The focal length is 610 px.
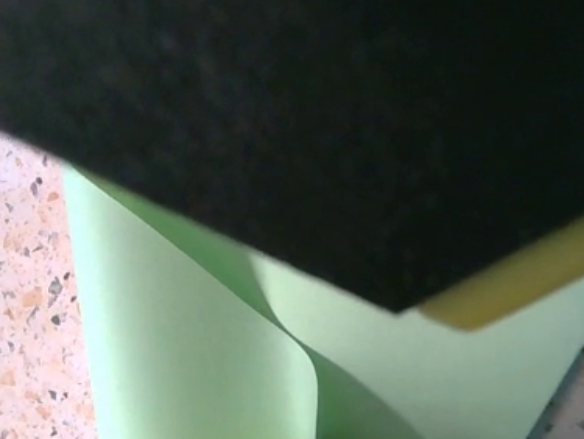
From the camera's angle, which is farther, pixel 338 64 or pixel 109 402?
pixel 109 402

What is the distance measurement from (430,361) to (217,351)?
0.118 ft

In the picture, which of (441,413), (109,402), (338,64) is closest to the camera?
(338,64)

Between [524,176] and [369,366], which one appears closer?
[524,176]

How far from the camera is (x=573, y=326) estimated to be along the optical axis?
8.2cm

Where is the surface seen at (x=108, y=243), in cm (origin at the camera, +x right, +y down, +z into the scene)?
(-3.4, 0.5, 11.3)

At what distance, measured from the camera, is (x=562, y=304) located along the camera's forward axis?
83 mm

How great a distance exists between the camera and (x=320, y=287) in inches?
3.85

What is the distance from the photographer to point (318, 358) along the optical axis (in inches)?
3.78

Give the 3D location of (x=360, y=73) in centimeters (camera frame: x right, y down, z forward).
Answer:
(0.3, -0.6, 2.6)

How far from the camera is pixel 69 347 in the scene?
11.7cm

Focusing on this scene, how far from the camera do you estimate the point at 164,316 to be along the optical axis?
10.7 centimetres

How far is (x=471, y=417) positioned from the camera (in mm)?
86

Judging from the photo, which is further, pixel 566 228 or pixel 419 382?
pixel 419 382

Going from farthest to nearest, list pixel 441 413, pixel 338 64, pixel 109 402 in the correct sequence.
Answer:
pixel 109 402, pixel 441 413, pixel 338 64

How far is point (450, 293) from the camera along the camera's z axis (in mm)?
34

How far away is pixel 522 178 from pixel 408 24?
0.033 ft

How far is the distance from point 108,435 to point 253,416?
1.17 inches

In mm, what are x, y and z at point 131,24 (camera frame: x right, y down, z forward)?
(-6, -8, 24)

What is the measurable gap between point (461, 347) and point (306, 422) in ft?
0.090

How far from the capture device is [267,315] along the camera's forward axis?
0.100m

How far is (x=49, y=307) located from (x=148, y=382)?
0.094 ft
